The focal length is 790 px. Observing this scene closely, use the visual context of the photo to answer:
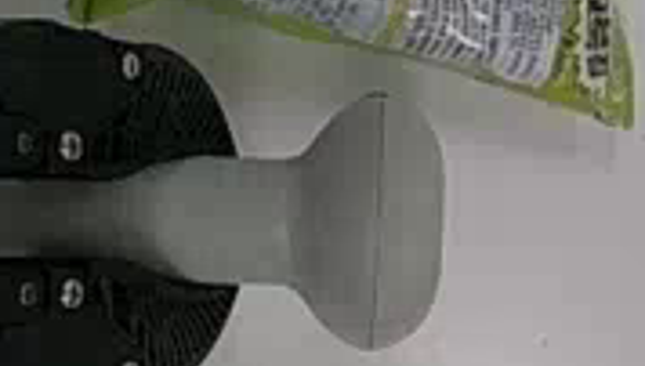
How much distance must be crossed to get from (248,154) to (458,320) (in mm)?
114

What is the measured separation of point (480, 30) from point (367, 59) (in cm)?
4.8

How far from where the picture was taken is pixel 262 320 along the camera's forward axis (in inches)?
11.72

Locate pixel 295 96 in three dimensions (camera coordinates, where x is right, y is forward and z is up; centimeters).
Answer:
(-0.9, 30.4, 3.2)

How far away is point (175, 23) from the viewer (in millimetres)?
288

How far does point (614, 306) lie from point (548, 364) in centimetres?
4.8

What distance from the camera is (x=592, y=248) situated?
1.193 feet

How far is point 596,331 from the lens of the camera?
364 millimetres

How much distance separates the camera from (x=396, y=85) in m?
0.321

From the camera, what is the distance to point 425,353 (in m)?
0.325

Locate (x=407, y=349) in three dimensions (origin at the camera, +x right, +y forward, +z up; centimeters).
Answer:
(3.5, 32.1, -6.9)

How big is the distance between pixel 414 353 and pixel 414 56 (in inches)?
4.77

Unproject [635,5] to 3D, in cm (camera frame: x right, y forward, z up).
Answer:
(15.7, 37.9, 9.0)

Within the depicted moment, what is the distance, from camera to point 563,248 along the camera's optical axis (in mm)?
356

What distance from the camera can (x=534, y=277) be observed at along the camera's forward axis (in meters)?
0.349

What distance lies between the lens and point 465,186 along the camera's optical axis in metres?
0.334

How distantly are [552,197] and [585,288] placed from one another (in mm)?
49

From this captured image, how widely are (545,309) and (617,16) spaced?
0.447 ft
